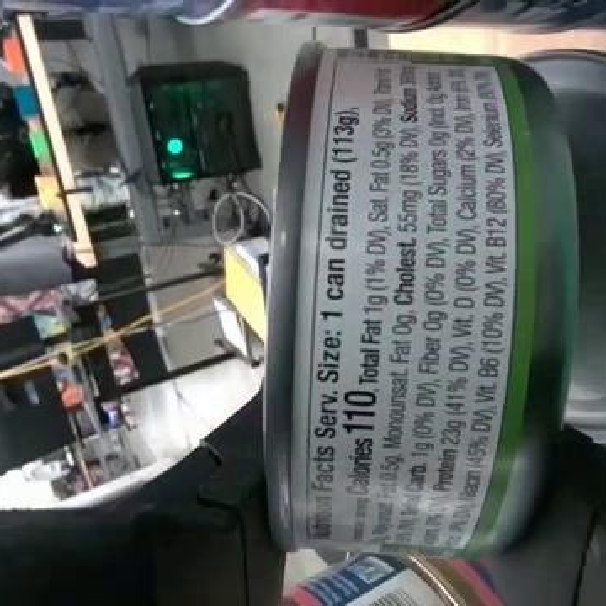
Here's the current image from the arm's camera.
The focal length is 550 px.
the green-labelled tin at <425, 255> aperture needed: 3.4 centimeters.
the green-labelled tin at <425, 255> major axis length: 6.9 centimeters.
